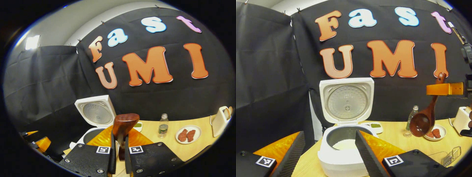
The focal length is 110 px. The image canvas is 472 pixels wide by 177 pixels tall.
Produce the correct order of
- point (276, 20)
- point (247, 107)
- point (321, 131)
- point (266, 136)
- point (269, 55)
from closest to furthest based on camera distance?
point (247, 107) → point (266, 136) → point (269, 55) → point (276, 20) → point (321, 131)

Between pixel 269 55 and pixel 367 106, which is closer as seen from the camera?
pixel 367 106

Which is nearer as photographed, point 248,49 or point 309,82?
point 248,49

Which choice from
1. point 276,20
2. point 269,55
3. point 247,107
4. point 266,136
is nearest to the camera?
point 247,107

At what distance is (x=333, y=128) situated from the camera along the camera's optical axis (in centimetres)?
48.7

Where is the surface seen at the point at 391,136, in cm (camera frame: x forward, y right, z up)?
(59.6, 25.7, -33.3)

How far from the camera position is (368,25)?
733mm

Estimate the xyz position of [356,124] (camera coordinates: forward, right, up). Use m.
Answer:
(0.509, 0.019, -0.197)

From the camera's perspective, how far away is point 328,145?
364 mm

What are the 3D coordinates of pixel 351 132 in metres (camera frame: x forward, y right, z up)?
(0.515, -0.001, -0.254)

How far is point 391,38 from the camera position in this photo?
0.708 metres

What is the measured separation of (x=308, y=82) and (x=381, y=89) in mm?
708

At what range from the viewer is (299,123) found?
90.2 centimetres

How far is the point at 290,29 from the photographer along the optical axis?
0.871 metres

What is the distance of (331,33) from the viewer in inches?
32.94

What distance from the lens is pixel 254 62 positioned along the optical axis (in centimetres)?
47.4

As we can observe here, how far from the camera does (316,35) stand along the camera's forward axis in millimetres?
891

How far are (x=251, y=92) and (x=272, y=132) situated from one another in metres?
0.387

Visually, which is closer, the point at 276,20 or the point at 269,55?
the point at 269,55

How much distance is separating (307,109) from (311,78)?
14.47 inches

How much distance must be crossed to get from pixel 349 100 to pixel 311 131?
932mm

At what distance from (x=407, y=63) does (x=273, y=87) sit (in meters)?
1.005

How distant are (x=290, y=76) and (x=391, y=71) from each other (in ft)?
2.718
